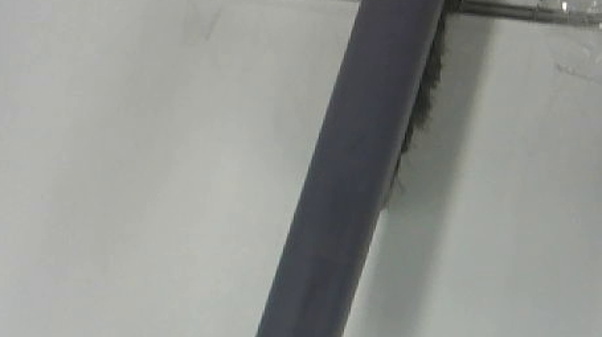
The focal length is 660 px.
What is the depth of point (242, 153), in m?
0.352
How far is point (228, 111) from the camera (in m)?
0.351
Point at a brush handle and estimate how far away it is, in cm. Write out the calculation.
Position in the image: (357, 147)
Endpoints: (285, 242), (361, 265)
Size in pixels = √((361 - 285)² + (265 - 242)²) = 79 px
Physical size ≈ 2.6 cm
Distance from the camera = focal length × physical size / size in pixels = 660 × 2.6 / 79 = 21.7 cm
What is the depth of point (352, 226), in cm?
21.1
